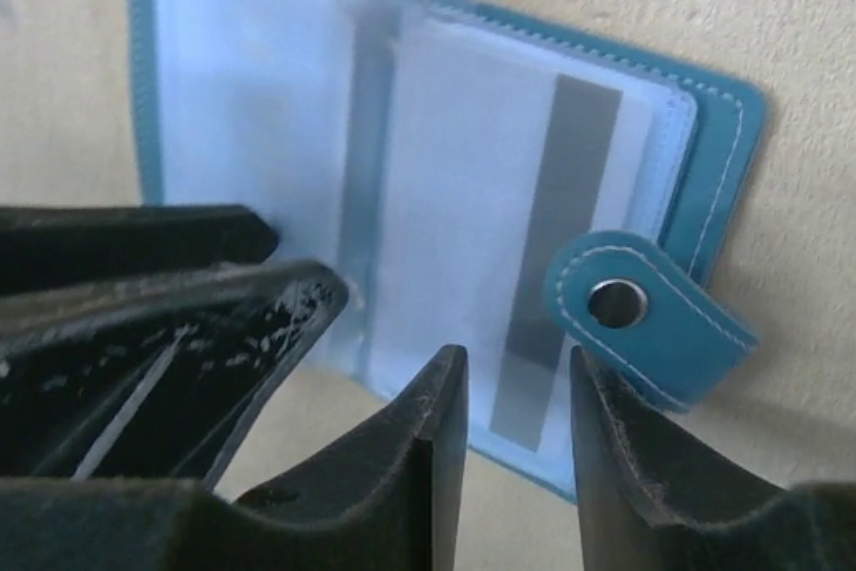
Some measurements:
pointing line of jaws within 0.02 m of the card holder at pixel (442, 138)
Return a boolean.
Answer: false
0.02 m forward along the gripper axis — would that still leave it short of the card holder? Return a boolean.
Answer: true
